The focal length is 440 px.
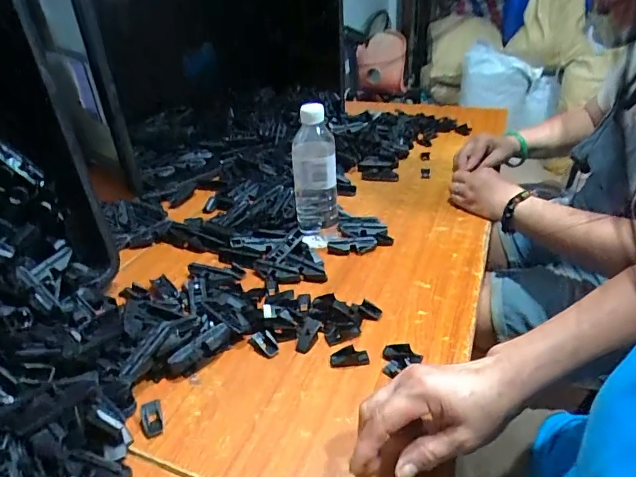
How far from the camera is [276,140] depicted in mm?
1090

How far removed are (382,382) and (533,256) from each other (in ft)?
1.809

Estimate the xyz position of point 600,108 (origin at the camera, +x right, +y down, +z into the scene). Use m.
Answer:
(0.595, -0.273, 0.929)

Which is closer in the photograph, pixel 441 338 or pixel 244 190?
pixel 441 338

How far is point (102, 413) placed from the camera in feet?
1.273

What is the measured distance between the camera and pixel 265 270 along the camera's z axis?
0.629m

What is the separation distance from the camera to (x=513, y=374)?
0.348 metres

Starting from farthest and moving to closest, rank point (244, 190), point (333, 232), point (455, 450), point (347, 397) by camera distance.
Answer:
point (244, 190) > point (333, 232) > point (347, 397) > point (455, 450)

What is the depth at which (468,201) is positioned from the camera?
0.774m

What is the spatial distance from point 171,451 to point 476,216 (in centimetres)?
59.4

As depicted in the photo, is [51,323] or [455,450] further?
[51,323]

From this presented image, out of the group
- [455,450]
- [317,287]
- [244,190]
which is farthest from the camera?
[244,190]

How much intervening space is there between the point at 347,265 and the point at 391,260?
0.069 m

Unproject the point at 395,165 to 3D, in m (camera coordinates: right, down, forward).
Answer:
(0.171, -0.160, 0.971)

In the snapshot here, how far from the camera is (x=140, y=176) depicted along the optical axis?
90.5 cm

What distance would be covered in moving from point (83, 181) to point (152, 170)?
14.24 inches

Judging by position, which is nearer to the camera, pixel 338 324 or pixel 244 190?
pixel 338 324

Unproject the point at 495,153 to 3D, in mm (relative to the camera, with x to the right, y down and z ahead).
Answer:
(363, -174, 904)

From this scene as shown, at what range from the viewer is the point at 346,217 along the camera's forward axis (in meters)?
0.734

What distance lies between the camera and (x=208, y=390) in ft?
1.520

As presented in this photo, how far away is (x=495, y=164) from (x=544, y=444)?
59.1 cm

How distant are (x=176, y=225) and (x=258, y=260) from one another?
0.184 metres

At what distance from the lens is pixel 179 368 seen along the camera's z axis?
0.470 metres
